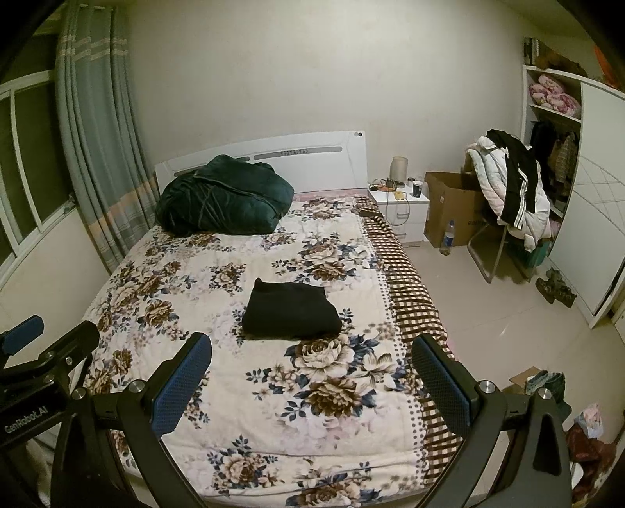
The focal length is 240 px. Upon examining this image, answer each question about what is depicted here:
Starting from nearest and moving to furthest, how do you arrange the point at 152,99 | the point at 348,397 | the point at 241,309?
1. the point at 348,397
2. the point at 241,309
3. the point at 152,99

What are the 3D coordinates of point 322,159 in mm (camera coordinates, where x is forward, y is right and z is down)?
(1910, 62, -907)

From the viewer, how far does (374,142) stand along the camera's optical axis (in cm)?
191.1

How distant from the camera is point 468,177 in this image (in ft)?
6.584

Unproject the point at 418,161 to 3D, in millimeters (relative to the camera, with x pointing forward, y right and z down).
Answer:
(2050, 1001, -1017)

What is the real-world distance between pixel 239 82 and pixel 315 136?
81.9 cm

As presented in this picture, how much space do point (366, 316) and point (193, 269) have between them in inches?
35.26

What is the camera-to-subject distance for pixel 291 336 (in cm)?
77.9

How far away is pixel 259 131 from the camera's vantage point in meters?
1.752

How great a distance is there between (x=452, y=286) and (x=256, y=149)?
188.5cm

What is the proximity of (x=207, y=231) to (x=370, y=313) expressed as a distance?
122.3 centimetres

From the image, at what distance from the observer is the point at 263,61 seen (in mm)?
1414

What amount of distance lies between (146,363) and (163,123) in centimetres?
195.1

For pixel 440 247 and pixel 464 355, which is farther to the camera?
pixel 440 247

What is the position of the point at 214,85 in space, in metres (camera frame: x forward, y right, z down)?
(1.463, -0.830, -1.493)

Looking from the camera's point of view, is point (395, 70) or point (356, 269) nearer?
point (356, 269)

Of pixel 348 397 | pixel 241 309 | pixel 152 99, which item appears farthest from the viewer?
pixel 152 99

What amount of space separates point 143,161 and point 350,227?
1871 mm

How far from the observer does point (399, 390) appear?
1.940ft

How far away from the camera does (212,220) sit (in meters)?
1.473

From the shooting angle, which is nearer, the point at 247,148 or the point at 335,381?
the point at 335,381

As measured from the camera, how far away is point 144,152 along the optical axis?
62.96 inches

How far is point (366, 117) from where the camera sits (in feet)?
5.838
